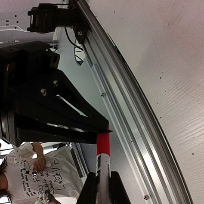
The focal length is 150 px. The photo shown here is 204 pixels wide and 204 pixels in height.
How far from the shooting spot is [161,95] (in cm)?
21.4

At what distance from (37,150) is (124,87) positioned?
35.35 inches

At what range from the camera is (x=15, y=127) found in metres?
0.115

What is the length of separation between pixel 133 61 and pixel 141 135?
0.438 feet

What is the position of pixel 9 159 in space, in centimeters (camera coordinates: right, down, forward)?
(-73.2, 45.1, 95.3)

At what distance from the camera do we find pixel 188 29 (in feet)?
0.499

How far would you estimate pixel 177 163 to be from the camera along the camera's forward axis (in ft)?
0.649

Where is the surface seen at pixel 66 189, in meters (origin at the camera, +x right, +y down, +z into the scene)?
(-0.244, 0.597, 0.874)

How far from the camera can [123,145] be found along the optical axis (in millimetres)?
302

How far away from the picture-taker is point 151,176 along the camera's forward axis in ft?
0.775

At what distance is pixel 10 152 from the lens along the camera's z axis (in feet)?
3.236

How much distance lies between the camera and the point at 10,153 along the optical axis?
0.981 metres

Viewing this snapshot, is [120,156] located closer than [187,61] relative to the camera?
No

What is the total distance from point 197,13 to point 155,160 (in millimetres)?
228

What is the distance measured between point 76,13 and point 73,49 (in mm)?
137

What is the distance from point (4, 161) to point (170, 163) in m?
1.235

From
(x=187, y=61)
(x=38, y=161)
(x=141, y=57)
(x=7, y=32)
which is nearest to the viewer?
(x=187, y=61)

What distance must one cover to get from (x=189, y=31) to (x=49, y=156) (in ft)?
3.481

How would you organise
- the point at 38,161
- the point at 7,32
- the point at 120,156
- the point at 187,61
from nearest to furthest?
1. the point at 187,61
2. the point at 120,156
3. the point at 7,32
4. the point at 38,161

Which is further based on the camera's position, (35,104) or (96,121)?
(96,121)

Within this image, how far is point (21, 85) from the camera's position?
10.3 cm

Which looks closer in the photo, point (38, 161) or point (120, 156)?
point (120, 156)

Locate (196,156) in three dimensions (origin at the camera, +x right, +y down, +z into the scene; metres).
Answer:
(0.130, 0.075, 0.167)
